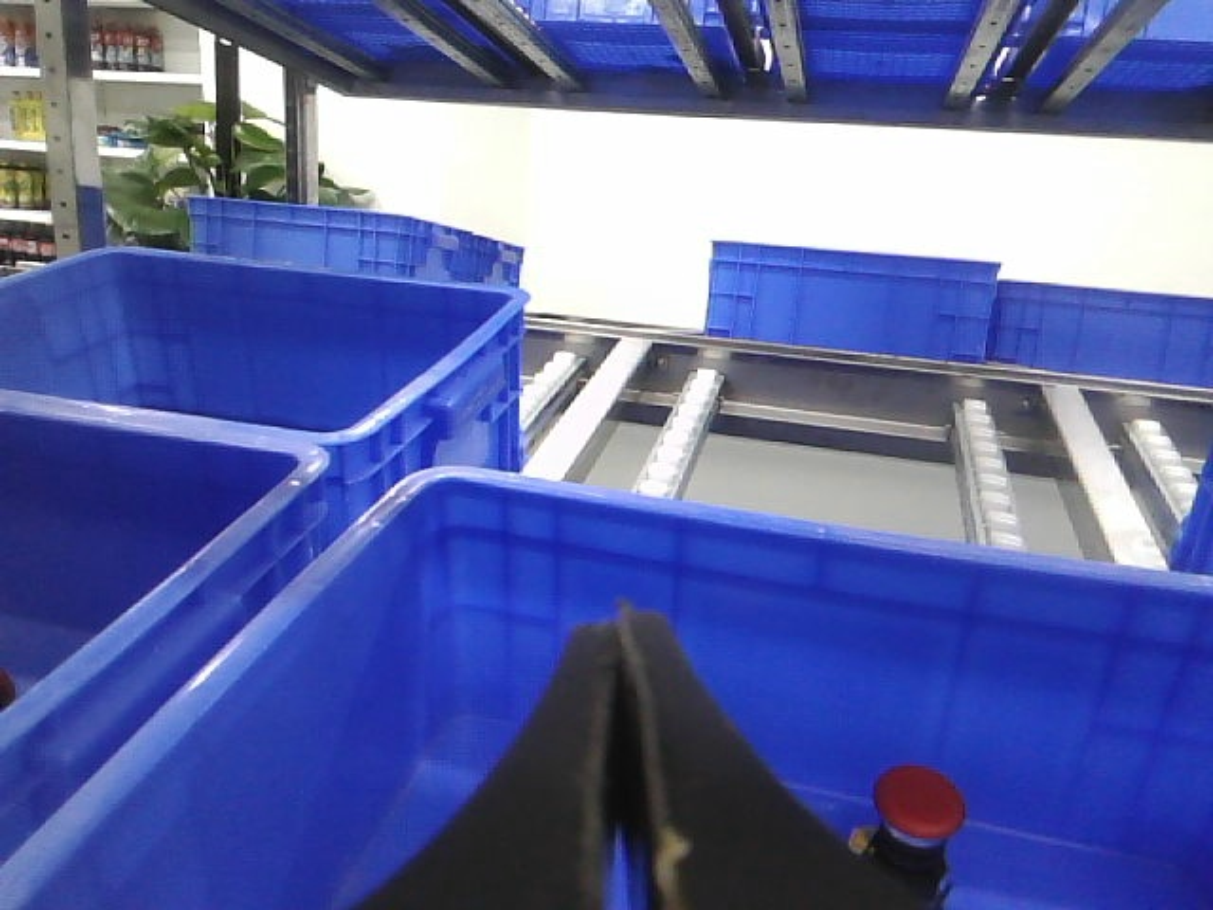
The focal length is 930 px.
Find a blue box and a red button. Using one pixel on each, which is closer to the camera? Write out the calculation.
Blue box: pixel (823, 298), depth ≈ 124.3 cm
Red button: pixel (920, 804), depth ≈ 39.2 cm
Depths: 39.2 < 124.3
Closer to the camera: red button
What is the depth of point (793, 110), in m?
1.718
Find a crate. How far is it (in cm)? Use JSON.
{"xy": [1050, 681], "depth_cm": 42.5}
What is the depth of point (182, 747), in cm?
30.9
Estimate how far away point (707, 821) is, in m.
0.072
